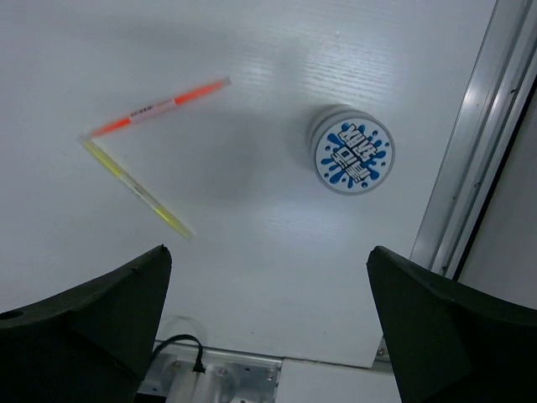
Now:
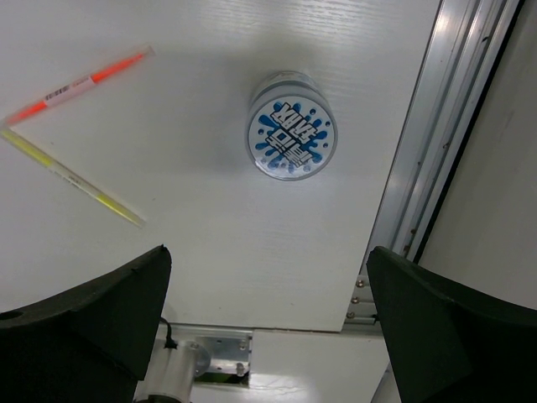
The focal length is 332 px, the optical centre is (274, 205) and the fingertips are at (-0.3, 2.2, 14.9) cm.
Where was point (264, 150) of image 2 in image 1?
[328, 165]
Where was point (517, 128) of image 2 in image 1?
out of view
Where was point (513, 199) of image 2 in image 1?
out of view
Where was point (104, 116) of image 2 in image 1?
[178, 134]
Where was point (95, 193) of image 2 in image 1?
[154, 205]
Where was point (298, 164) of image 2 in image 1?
[357, 180]
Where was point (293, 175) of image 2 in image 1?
[351, 189]
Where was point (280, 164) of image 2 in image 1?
[341, 179]
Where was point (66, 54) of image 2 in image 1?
[157, 80]
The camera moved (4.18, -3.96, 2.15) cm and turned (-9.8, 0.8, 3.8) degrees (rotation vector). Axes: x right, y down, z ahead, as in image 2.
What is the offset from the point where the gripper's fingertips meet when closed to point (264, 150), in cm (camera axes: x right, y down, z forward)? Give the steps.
Same point in image 1: (328, 165)
Lens distortion: small
With the camera's turn undone = (328, 165) rotated by (9.8, -0.8, -3.8) degrees = (320, 102)
Parallax in x = 320 - 264 = 56 px
Pixels from centre = 320 - 274 = 46 px
Depth = (focal length * move right - pixels from centre * move ahead) / parallax = (332 * 4.18 - 46 * 2.15) / 56 = (1387.76 - 98.9) / 56 = 1288.86 / 56 = 23.0 cm
Right of the camera = (x - centre x) * depth / focal length = (264 - 274) * 23.0 / 332 = -0.7 cm
Down from the camera = (y - centre y) * depth / focal length = (150 - 205) * 23.0 / 332 = -3.8 cm
From the fingertips = (right, down, depth) - fingertips = (-0.7, -3.8, 23.0) - (-0.3, 2.2, 14.9) = (-0.4, -6.0, 8.1) cm
If I closed now, would that point be between the fingertips? no
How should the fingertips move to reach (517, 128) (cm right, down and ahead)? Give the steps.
Same point in image 1: out of view, so can't triangulate
Depth by eye ~ 28.5 cm
Right of the camera ~ 21.2 cm
Down from the camera ~ -6.7 cm
From the fingertips = (right, down, depth) - fingertips = (21.2, -6.7, 28.5) - (-0.3, 2.2, 14.9) = (21.5, -8.9, 13.6) cm
If I closed now, would that point be between the fingertips? no
